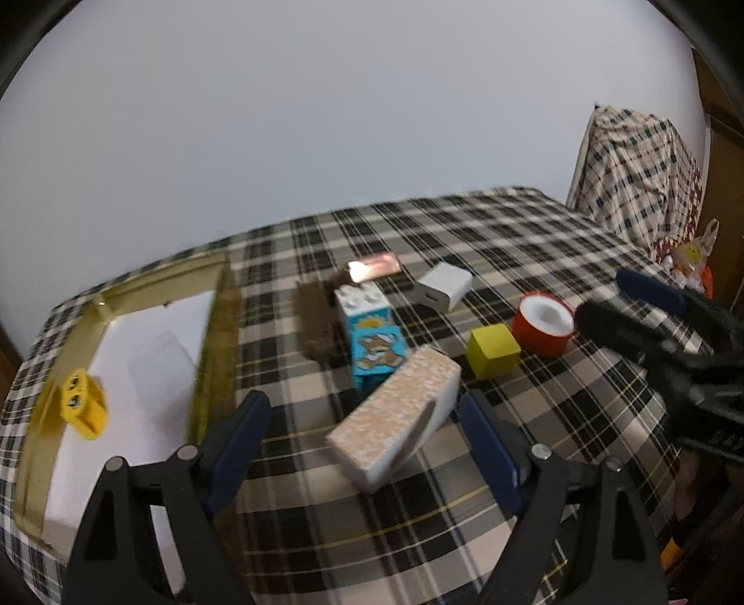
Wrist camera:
Starting from the middle of the photo, should the arm slide right or left to touch the gold tin box at pixel <212, 335>?
Left
A laser rangefinder at the camera fires one pulse that strikes both the speckled beige-and-white block at pixel <395, 414> and the blue-and-white bear brick at pixel <370, 335>. Does the reflection off the speckled beige-and-white block at pixel <395, 414> come back earlier?
Yes
If the wrist camera rolled 180 degrees about its lens axis, on which side of the blue-and-white bear brick at pixel <370, 335> would the yellow cube at pixel <493, 349> appear, left or right?
Left
If the red-and-white cup must end up exactly halfway across the photo, which way does it travel, left or right?
Left
Which side should I shove the yellow cube at pixel <493, 349> from, left or right, so it slides out of the frame across the more distant side edge?
Right
